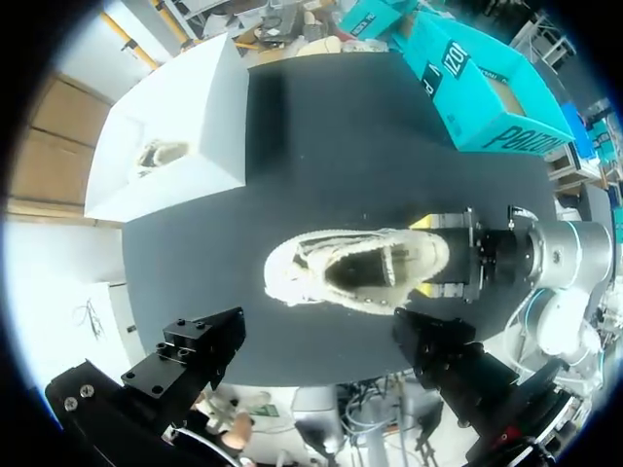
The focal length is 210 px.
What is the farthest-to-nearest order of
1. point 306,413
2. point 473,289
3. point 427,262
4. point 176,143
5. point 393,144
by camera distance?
point 306,413 > point 393,144 > point 427,262 > point 473,289 > point 176,143

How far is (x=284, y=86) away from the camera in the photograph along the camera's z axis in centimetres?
33.0

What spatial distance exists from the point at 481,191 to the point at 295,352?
45.1 cm

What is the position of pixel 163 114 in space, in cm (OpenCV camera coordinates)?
(-23.0, -18.7, 19.6)

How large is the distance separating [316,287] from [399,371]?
0.24m

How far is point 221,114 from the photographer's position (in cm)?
22.8

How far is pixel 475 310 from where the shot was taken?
28.6cm

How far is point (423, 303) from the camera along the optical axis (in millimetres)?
295

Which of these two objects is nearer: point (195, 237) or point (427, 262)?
point (427, 262)

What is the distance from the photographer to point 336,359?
30.3cm

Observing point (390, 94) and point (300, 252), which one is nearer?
point (300, 252)

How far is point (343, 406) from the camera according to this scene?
0.81 metres

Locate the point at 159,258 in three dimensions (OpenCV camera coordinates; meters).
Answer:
(-0.333, 0.038, 0.336)

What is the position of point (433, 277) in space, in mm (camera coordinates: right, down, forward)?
(190, 62, 296)

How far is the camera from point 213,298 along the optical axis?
0.32 m

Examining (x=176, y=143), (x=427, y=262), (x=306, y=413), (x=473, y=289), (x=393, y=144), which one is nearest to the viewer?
(x=176, y=143)

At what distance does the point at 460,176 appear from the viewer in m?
0.30

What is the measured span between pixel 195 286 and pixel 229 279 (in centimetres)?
8.0

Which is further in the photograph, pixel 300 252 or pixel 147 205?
pixel 147 205

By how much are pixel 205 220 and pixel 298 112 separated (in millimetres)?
259

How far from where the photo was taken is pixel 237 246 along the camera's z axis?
1.060ft

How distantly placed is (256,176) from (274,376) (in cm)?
35.6

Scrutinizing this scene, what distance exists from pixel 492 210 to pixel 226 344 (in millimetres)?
447
